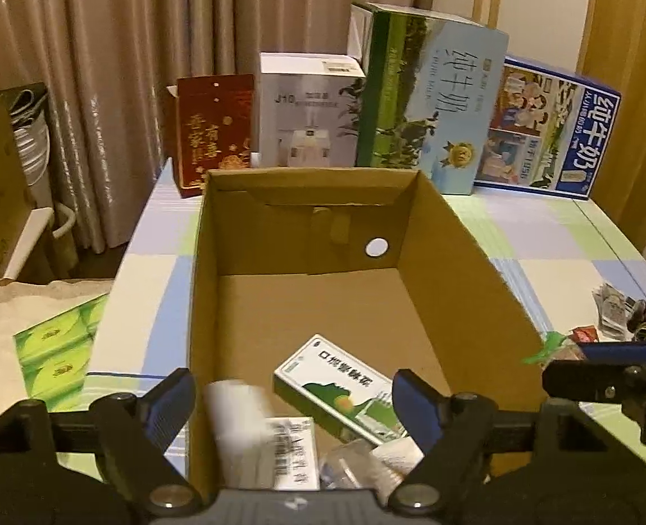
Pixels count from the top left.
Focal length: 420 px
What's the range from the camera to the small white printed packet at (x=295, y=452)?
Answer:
About 27.4 cm
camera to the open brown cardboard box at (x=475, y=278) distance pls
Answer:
About 32.2 cm
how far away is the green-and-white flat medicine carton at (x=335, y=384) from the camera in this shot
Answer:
About 32.2 cm
